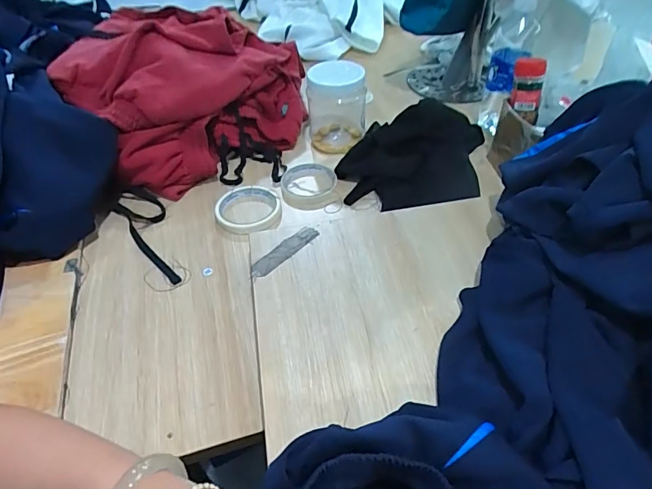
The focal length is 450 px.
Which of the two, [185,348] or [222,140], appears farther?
[222,140]

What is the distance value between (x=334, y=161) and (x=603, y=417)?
51.0cm

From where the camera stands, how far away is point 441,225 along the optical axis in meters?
0.56

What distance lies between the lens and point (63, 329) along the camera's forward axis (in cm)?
51.4

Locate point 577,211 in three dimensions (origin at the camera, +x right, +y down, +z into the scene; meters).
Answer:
(0.236, -0.031, 0.421)

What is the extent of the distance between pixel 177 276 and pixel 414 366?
0.32 meters

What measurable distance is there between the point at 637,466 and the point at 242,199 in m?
0.55

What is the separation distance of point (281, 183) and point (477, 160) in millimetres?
317

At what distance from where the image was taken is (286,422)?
409 mm

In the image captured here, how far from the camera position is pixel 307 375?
42.9cm

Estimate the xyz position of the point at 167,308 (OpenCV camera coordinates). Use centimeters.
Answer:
(-19.2, 7.8, 54.3)

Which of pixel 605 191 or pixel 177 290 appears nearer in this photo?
pixel 605 191

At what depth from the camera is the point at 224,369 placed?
19.11 inches

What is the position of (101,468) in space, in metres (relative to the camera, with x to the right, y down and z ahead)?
(-0.133, 0.133, 0.266)

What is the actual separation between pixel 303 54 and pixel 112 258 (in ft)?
2.09

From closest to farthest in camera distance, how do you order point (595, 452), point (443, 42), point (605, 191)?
point (595, 452)
point (605, 191)
point (443, 42)

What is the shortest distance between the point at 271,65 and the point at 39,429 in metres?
0.62

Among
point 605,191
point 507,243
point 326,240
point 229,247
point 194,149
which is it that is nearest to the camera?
point 605,191

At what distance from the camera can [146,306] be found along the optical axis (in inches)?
21.50

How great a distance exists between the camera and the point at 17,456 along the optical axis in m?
0.27

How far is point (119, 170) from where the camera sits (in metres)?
0.66

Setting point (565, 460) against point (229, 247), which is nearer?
point (565, 460)

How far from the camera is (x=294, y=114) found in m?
0.78
